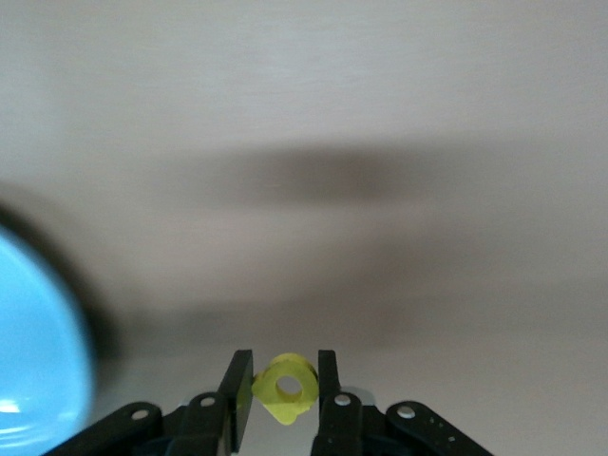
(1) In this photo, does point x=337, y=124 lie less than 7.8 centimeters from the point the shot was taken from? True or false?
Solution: false
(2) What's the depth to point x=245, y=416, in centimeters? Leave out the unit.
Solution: 14.7
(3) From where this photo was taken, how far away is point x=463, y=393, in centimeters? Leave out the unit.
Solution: 22.9
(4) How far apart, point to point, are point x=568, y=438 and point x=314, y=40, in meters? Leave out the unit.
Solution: 0.284
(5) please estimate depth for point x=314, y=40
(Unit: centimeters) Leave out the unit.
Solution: 17.4
